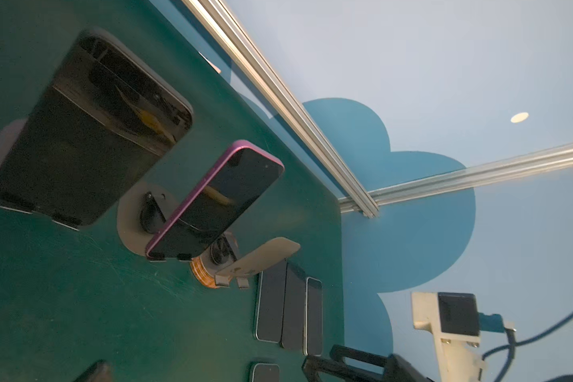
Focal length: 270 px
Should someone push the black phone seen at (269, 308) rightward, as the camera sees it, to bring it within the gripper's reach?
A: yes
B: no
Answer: B
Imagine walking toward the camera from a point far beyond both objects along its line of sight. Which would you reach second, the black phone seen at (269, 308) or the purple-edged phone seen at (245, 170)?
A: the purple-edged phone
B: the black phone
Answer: A
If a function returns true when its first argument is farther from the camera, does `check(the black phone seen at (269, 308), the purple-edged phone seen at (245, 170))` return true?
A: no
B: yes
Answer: B
